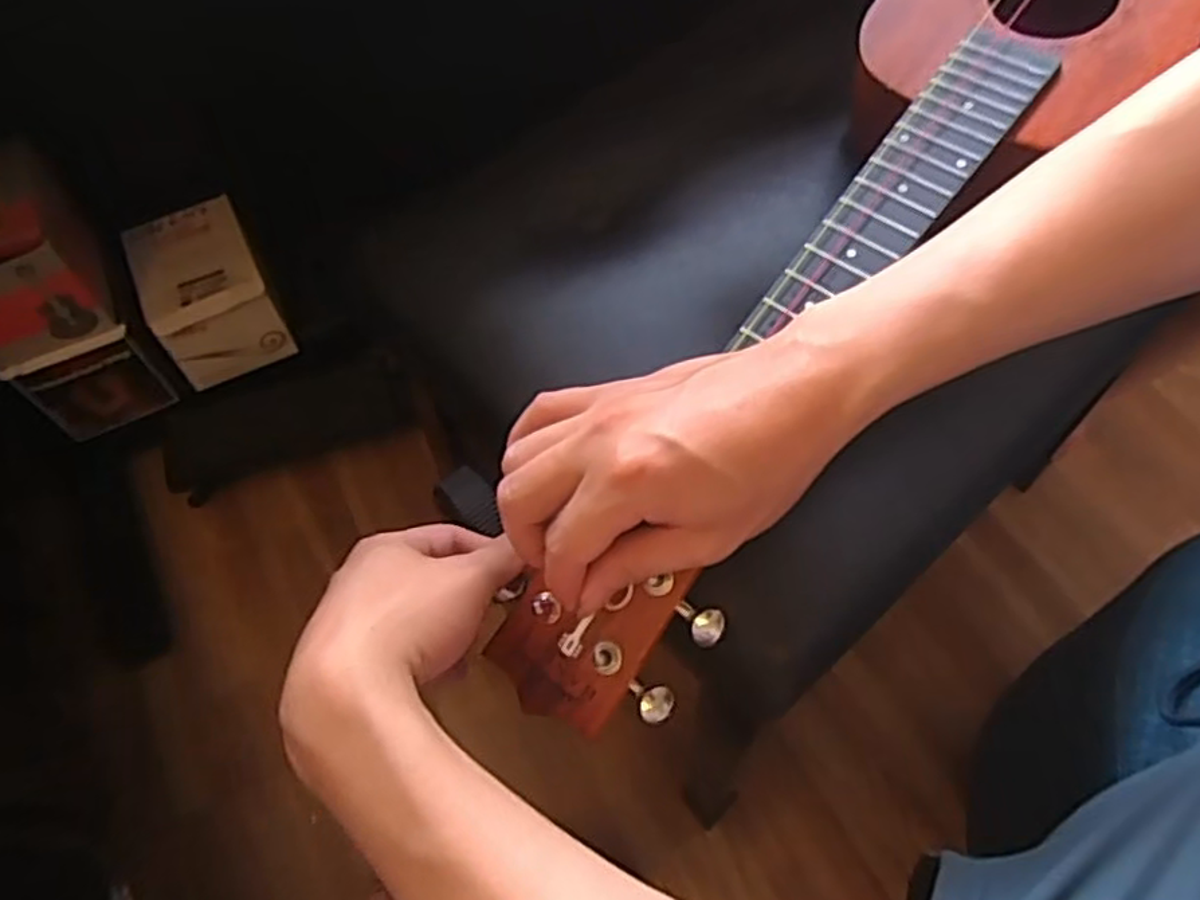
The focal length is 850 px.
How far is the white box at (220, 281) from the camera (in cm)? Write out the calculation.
Endpoints: (163, 216), (239, 376)
Physical span ≈ 19.4 cm
Apparent span = √((239 - 163)² + (376 - 216)²) = 177 px
Depth = focal length · physical span / apparent span = 850 · 19.4 / 177 = 93.2 cm
